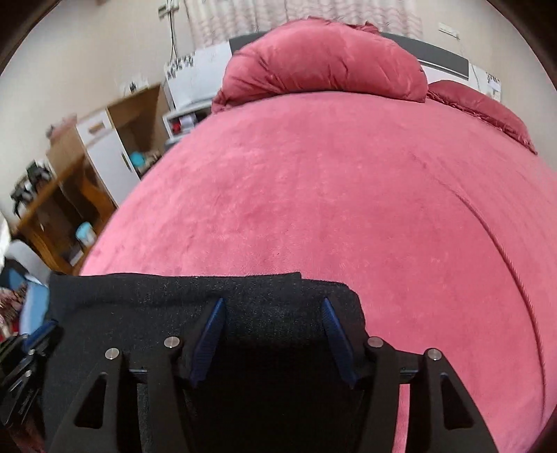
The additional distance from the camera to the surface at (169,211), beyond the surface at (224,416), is 16.9 centimetres.
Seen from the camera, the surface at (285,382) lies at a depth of 9.8 centimetres.
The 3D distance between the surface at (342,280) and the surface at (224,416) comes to 12.0 centimetres.
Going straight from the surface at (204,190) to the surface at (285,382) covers 24.6 centimetres.
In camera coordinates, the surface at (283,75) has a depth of 58.2 centimetres.
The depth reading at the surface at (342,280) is 14.6 centimetres.
